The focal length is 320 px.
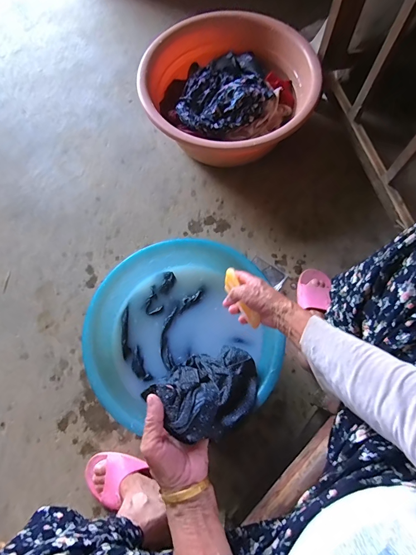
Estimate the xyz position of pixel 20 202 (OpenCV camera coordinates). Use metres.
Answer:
(-0.518, -0.208, 0.873)

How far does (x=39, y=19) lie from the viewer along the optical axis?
44.70 inches

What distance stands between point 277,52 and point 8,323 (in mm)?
1004

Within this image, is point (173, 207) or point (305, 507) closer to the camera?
point (305, 507)

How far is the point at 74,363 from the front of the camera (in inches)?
28.96

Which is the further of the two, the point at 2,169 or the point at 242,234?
the point at 2,169

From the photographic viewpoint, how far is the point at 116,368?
65.4 cm

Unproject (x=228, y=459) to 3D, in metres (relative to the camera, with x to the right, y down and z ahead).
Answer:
(0.044, 0.380, 0.657)

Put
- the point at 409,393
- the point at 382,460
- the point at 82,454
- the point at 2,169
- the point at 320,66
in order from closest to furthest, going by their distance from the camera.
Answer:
the point at 409,393, the point at 382,460, the point at 82,454, the point at 320,66, the point at 2,169

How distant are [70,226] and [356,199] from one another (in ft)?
2.52

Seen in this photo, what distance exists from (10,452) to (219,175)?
83.1cm

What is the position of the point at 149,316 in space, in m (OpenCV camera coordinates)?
(-0.130, 0.087, 0.699)

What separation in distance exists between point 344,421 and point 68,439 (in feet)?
1.88

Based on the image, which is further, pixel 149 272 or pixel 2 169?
pixel 2 169

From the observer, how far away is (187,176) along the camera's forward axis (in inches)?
35.27

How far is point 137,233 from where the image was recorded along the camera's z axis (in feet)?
2.76

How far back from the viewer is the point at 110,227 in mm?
847

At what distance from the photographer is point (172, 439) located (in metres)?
0.37

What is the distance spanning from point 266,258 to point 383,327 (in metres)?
0.42

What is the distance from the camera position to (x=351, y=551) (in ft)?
0.90

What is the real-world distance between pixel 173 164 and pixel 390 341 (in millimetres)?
729

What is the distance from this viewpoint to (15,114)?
0.99 meters

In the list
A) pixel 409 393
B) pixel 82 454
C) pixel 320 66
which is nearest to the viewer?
pixel 409 393
